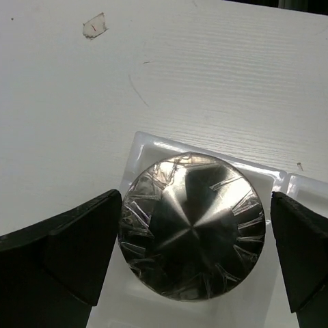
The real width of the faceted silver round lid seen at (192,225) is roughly 7 cm.
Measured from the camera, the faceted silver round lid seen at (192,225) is 12 cm away.
